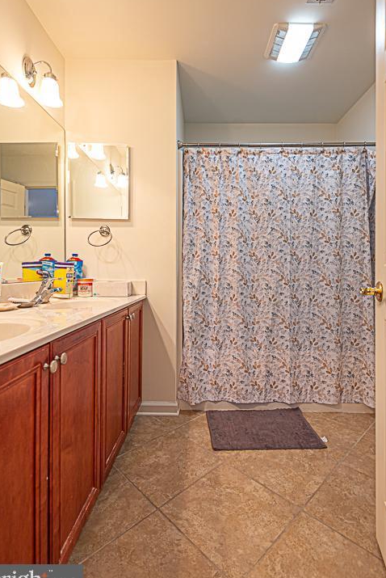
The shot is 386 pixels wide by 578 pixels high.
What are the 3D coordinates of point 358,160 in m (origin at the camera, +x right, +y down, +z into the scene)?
(1.19, -0.93, 2.33)

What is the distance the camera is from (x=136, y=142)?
7.59ft

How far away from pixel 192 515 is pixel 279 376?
127 centimetres

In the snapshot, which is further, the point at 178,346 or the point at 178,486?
the point at 178,346

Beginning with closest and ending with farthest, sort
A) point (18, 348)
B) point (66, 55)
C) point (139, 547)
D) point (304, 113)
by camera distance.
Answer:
point (18, 348) → point (139, 547) → point (66, 55) → point (304, 113)

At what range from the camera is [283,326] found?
94.1 inches

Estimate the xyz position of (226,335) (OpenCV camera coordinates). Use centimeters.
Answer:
(25, 35, 241)

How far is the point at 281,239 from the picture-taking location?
94.2 inches

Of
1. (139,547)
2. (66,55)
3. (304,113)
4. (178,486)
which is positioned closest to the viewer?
(139,547)

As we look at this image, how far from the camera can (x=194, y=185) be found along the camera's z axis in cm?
240

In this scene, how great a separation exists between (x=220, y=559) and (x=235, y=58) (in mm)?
2787

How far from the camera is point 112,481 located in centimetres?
157

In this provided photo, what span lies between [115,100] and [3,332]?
1.91m

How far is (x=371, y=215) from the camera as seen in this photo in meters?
2.40

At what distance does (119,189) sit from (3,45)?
97cm

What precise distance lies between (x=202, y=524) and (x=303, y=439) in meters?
0.95

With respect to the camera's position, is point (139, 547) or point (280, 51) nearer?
point (139, 547)

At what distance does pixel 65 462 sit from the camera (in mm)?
977

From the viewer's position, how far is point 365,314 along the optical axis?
7.77 ft

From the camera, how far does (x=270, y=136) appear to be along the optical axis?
3.24 m

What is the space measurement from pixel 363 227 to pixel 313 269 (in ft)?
1.50

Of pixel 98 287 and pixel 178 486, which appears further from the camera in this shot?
pixel 98 287

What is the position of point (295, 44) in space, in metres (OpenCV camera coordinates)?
(0.66, -1.56, 2.07)
